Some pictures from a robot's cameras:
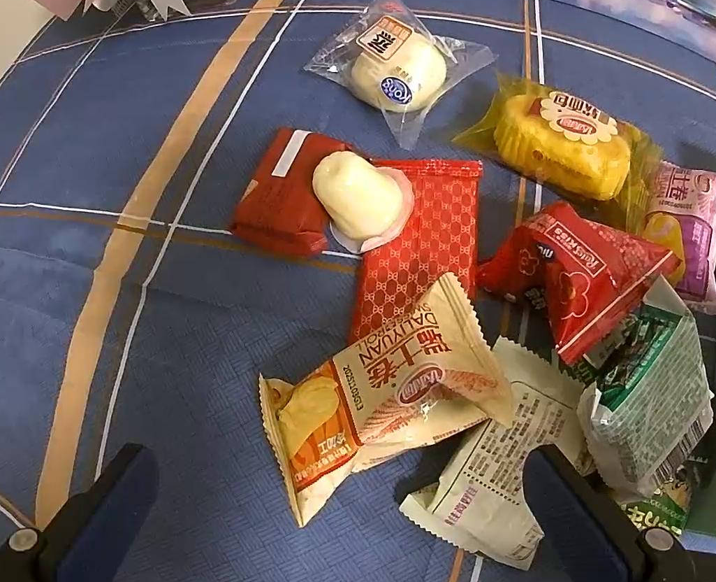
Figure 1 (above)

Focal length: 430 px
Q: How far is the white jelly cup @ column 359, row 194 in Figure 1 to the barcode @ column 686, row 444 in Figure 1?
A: 17.6 centimetres
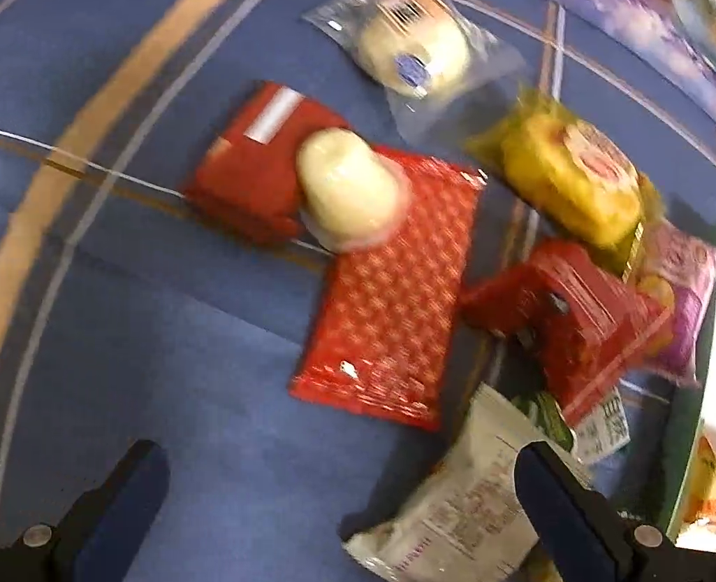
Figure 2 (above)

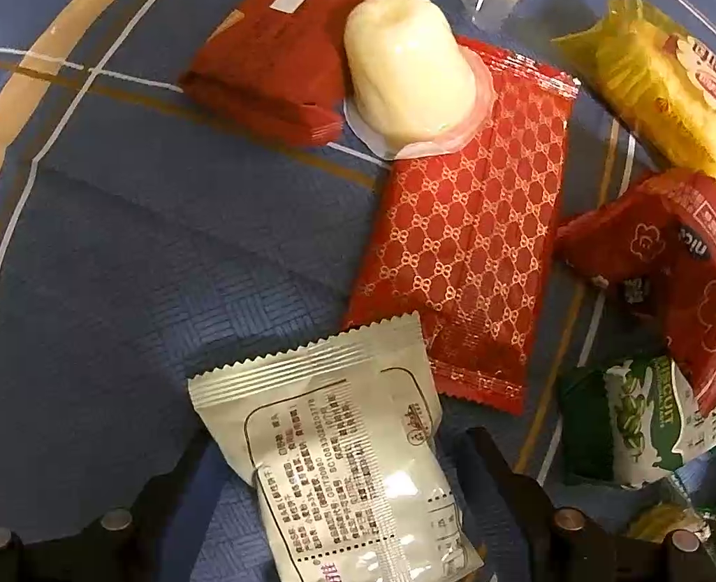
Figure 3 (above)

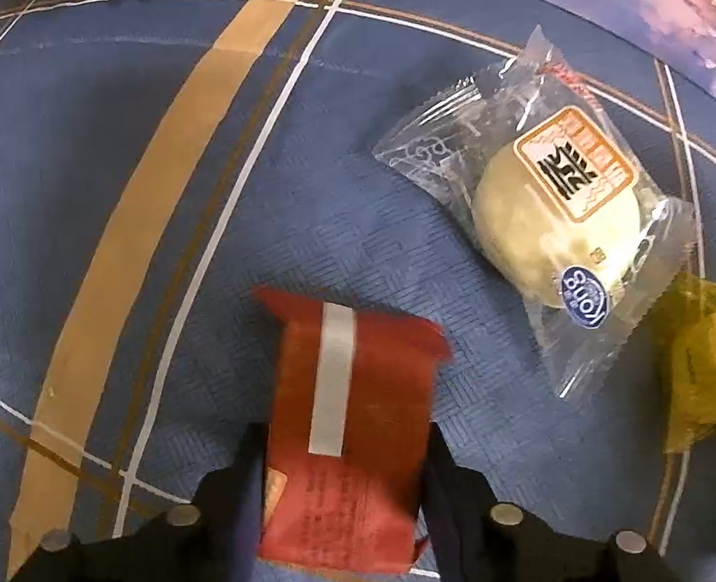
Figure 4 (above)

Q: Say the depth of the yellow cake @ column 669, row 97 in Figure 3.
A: 11.2 centimetres
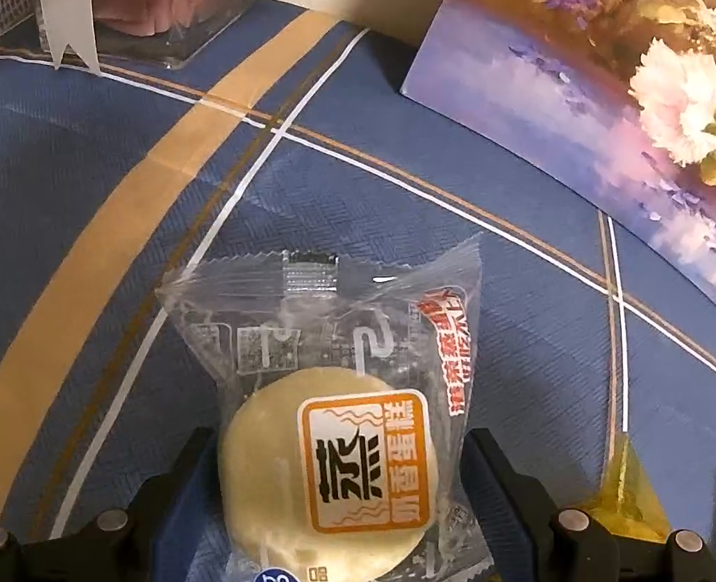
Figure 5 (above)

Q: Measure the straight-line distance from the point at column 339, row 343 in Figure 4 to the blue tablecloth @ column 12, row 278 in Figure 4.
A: 13.8 centimetres
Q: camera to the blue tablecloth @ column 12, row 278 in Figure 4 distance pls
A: 13.2 centimetres
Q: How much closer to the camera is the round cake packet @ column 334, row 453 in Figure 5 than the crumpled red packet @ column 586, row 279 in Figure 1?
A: 6.4 centimetres
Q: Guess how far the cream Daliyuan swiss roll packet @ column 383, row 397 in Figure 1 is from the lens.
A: 14.8 centimetres
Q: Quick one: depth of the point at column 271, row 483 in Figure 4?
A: 9.7 centimetres
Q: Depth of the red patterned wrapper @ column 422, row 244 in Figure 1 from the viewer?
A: 20.5 centimetres
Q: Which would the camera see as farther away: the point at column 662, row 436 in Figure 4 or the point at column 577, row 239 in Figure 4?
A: the point at column 662, row 436 in Figure 4
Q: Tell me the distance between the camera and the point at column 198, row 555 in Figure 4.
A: 6.5 centimetres
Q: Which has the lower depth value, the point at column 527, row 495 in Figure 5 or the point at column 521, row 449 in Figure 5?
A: the point at column 527, row 495 in Figure 5
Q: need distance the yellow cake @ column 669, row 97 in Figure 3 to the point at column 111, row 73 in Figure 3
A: 20.2 centimetres
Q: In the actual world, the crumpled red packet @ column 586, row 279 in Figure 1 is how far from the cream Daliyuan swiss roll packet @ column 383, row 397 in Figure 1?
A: 9.0 centimetres
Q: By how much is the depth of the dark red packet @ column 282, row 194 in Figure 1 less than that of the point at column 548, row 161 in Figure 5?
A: 3.2 centimetres
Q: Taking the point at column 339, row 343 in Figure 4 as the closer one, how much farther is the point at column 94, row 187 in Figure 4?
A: 3.7 centimetres
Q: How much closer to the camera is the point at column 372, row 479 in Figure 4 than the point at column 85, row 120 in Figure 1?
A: 19.8 centimetres
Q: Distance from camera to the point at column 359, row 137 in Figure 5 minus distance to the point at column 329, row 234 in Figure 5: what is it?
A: 3.6 centimetres
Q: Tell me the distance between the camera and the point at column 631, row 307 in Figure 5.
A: 21.4 centimetres
